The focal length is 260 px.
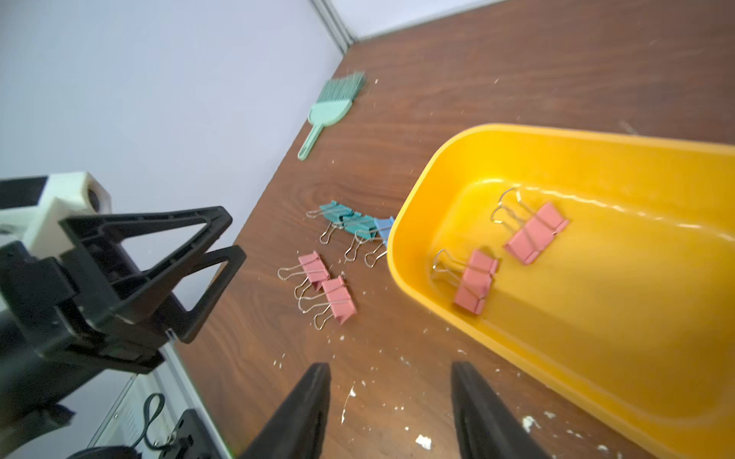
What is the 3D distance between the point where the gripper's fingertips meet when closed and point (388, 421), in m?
0.18

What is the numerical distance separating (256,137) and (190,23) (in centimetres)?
19.4

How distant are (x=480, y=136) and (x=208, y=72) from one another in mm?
509

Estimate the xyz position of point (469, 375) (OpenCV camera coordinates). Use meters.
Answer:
(0.030, 0.043, 0.083)

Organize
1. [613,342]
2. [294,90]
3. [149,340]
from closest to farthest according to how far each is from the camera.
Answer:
[149,340] → [613,342] → [294,90]

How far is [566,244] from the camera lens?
23.1 centimetres

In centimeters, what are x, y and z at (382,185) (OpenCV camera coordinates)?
(0.8, -6.4, 38.5)

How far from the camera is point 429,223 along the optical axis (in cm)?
28.3

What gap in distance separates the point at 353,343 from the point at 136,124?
1.587 ft

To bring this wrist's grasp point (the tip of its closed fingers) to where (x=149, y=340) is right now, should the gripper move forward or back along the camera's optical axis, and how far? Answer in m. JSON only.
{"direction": "forward", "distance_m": 0.066}

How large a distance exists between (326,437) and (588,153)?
33.8 cm

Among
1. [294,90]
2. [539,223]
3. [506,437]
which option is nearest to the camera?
[506,437]

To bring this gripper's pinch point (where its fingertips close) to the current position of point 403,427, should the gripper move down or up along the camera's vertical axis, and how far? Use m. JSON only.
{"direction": "down", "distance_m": 0.114}

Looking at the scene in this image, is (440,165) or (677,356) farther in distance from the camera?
(440,165)

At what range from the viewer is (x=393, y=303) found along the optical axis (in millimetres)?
290

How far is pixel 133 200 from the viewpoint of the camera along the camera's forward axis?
437mm

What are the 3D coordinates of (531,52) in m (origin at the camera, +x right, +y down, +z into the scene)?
(0.214, -0.233, 0.358)

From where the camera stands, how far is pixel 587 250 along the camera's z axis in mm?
221

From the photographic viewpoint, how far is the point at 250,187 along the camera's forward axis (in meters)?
0.56

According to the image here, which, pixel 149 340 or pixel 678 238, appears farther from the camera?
pixel 678 238

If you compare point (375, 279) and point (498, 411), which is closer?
point (498, 411)

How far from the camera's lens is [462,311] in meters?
0.24

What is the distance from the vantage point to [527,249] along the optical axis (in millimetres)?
236

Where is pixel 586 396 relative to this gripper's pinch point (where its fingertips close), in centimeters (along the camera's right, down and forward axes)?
(11.0, 3.1, 4.0)

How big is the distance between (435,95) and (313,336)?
0.38m

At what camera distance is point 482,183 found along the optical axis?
0.29 meters

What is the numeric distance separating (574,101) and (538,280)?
207 mm
